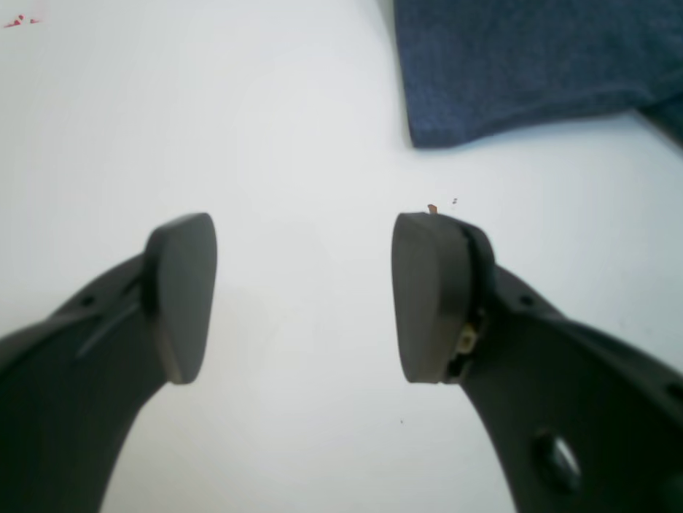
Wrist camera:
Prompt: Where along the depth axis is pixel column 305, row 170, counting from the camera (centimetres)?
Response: Around 19.4cm.

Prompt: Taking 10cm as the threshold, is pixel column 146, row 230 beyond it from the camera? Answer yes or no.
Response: yes

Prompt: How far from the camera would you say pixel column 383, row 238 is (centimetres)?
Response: That's 18.0cm.

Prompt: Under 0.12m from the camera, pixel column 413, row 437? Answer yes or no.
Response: no

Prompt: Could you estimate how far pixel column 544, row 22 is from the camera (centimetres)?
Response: I'd estimate 19.1cm.

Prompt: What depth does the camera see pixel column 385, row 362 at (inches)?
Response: The depth is 6.5in.

